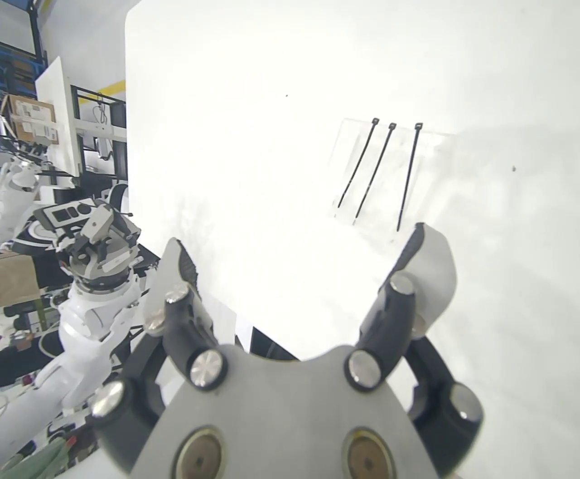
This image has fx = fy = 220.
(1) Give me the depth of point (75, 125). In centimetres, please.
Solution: 113.6 centimetres, roughly.
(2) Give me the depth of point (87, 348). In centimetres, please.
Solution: 36.6 centimetres, roughly.
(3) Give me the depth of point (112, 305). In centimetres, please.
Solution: 35.2 centimetres, roughly.
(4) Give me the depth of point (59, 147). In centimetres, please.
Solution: 124.1 centimetres, roughly.
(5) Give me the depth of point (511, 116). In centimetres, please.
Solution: 15.8 centimetres, roughly.
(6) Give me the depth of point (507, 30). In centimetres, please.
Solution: 15.1 centimetres, roughly.
